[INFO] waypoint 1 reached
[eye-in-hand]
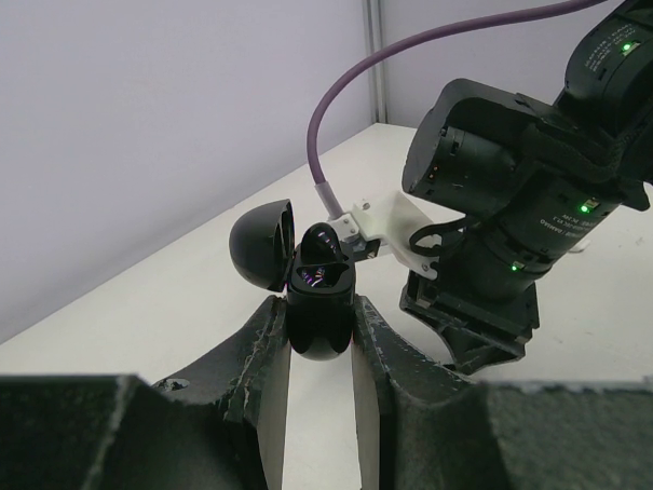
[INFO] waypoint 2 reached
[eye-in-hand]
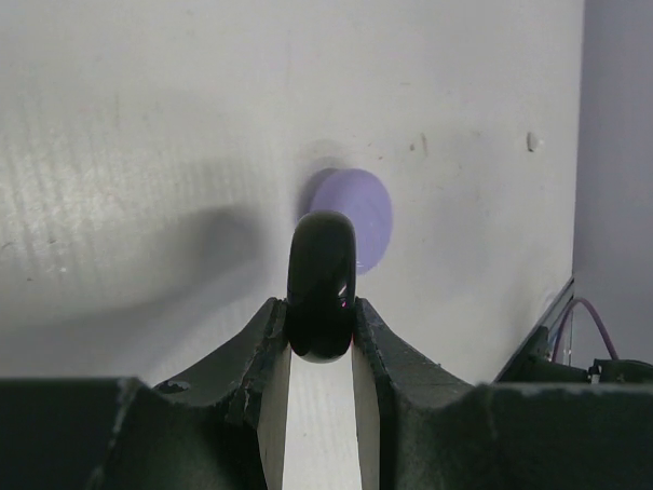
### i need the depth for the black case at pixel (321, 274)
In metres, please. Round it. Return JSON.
{"answer_m": 0.12}

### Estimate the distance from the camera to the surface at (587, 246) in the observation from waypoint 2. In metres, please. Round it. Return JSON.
{"answer_m": 0.70}

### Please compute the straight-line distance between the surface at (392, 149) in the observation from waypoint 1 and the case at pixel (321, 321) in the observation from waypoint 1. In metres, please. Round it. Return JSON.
{"answer_m": 0.72}

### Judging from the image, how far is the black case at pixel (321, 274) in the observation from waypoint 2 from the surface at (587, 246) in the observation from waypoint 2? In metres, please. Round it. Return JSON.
{"answer_m": 0.72}

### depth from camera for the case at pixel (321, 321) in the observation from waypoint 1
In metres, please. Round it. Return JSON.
{"answer_m": 0.12}

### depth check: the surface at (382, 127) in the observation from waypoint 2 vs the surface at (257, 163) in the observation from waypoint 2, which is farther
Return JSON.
{"answer": "surface at (382, 127) in the observation from waypoint 2"}

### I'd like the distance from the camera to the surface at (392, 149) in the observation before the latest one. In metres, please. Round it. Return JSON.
{"answer_m": 0.80}

